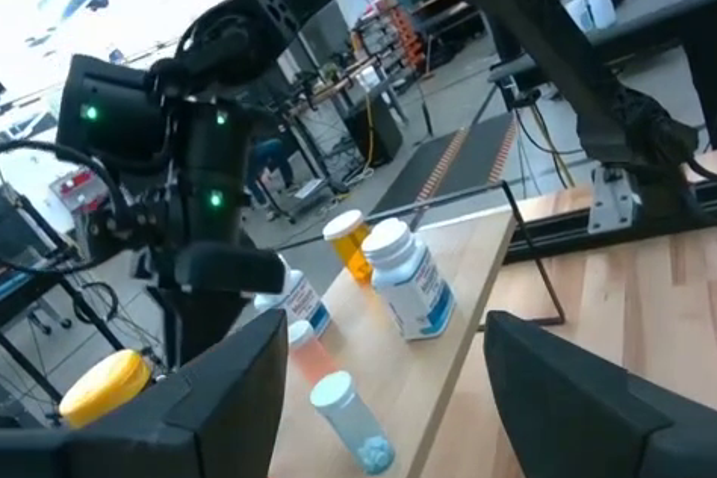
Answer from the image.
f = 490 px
Query: What horizontal direction in the frame should the yellow cap at [115, 378] be shifted so that it lines up with the gripper?
Result: right
Query: Should the gripper move right or left so that it ends up closer to the white bottle at [410, 285]?
Result: right
Query: Please indicate whether the robot's gripper is to the left or right of the white cap at [344, 224] in the image.
Result: right
Query: Does the yellow cap at [115, 378] have to move farther from or closer to the camera to get to the white cap at [344, 224]?
Result: farther
Query: To get to the yellow cap at [115, 378], does the white bottle at [410, 285] need to travel up or down in the frame?
Result: down
